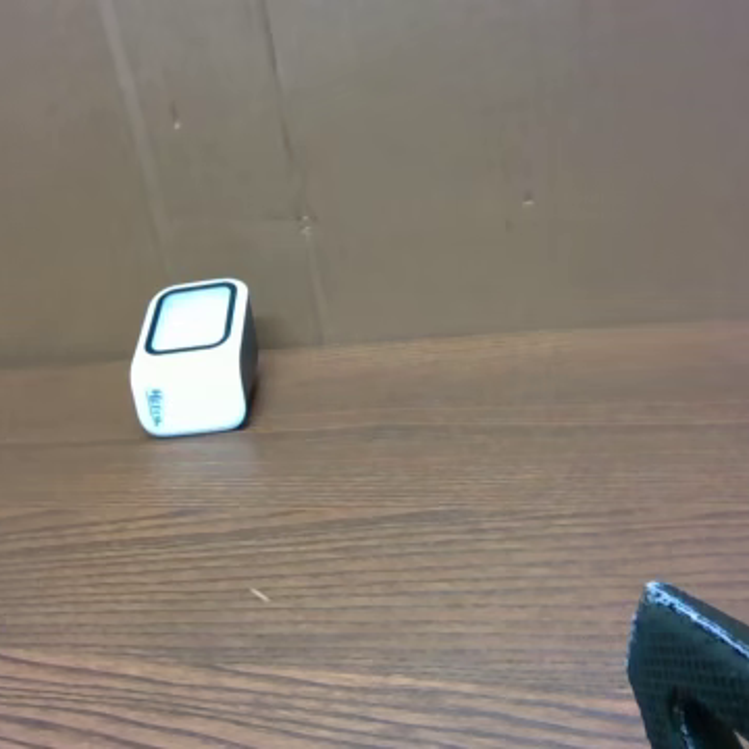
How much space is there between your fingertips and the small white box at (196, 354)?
444 millimetres

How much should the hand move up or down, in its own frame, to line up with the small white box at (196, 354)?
down by 137 millimetres

